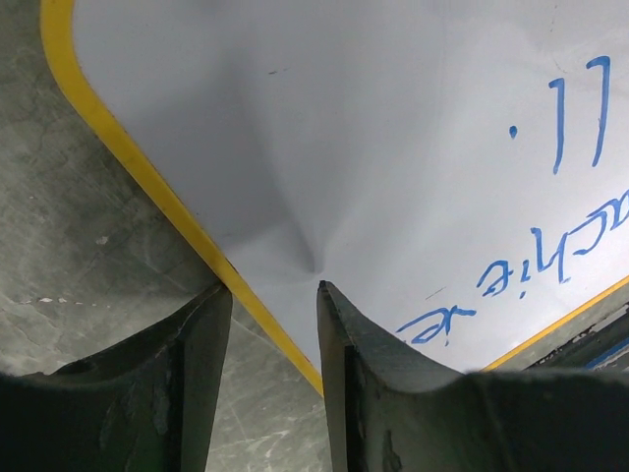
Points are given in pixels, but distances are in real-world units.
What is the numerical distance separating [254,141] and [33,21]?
0.190 ft

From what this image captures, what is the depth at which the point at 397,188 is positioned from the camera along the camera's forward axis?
0.503ft

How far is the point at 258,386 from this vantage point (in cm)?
19.3

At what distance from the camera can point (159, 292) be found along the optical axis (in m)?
0.139

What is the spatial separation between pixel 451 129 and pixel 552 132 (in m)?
0.050

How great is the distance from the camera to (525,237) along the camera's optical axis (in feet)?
0.672

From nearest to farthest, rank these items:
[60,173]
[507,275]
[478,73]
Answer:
[60,173], [478,73], [507,275]

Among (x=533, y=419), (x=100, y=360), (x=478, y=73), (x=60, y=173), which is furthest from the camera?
(x=478, y=73)

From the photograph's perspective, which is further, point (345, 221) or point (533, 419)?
point (345, 221)

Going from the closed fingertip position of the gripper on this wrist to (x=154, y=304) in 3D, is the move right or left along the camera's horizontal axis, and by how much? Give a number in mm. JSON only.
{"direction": "left", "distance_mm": 38}

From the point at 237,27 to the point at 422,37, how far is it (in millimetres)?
55

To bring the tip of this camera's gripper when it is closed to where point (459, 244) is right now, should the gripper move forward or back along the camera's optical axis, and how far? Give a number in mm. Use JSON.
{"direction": "forward", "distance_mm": 38}

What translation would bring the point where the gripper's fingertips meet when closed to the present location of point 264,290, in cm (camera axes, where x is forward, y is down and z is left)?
(0.7, 0.2, 0.2)

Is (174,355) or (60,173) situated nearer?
(174,355)

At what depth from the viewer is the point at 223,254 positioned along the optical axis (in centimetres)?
13.9

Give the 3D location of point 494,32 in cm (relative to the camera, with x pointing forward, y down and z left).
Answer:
(13.3, -6.2, -5.5)

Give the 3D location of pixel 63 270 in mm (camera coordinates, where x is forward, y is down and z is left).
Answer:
(120, 10, 74)

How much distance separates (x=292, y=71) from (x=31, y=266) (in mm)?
91

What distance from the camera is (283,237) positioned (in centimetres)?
14.5

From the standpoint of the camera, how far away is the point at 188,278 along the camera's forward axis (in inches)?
5.53

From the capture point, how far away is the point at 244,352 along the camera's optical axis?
174mm

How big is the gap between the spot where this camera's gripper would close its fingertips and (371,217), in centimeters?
4.5

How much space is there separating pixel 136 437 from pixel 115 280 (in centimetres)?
8.1

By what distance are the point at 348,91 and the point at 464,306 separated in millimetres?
138

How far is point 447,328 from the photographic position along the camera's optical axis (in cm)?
22.5

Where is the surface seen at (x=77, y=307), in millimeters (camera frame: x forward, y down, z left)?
(129, 23, 75)

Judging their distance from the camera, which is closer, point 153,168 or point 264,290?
point 153,168
